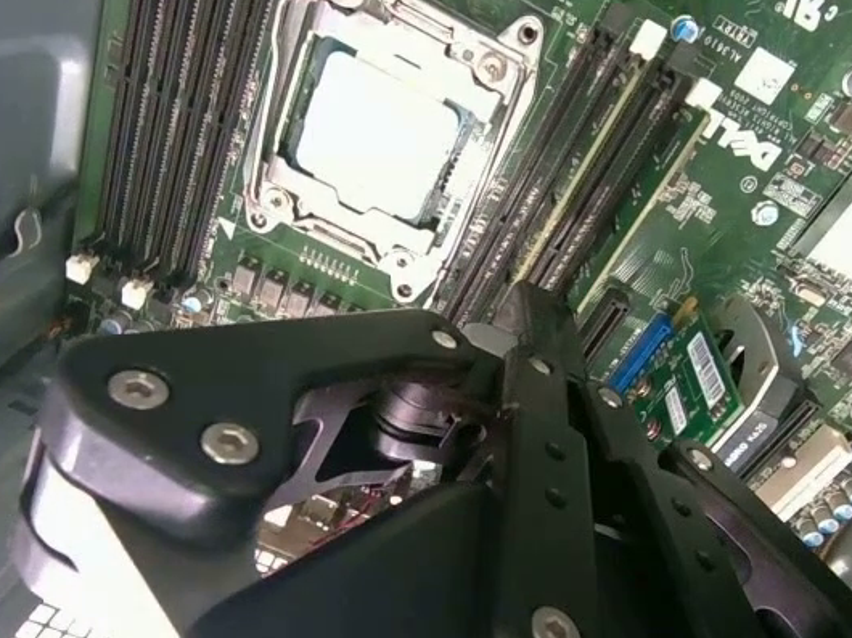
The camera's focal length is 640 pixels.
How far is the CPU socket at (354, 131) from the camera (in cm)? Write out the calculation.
Real size ≈ 7.5 cm
Edges: (259, 108), (493, 166)
Size in the image = √((493 − 259)² + (166 − 108)²) = 241 px
Distance from the camera = focal length × real size ÷ size in the image = 640 × 7.5 ÷ 241 = 19.9 cm
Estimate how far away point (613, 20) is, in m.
0.167
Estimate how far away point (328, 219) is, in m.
0.214
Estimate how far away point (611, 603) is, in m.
0.081
